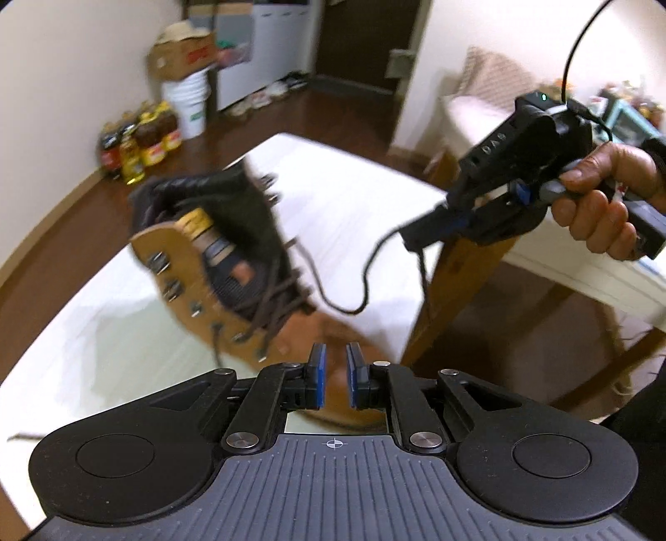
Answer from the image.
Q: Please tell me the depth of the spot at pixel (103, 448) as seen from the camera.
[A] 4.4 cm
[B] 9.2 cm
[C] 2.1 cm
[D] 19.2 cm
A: [A] 4.4 cm
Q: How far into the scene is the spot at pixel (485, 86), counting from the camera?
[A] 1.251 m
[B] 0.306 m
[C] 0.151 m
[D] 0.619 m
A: [A] 1.251 m
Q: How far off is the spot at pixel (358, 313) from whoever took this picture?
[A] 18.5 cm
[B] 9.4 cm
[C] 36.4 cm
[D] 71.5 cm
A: [C] 36.4 cm
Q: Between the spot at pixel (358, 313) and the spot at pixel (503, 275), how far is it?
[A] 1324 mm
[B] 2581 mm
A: [A] 1324 mm
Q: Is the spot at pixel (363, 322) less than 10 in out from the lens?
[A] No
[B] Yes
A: [A] No
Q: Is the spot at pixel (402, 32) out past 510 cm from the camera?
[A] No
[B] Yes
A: [A] No
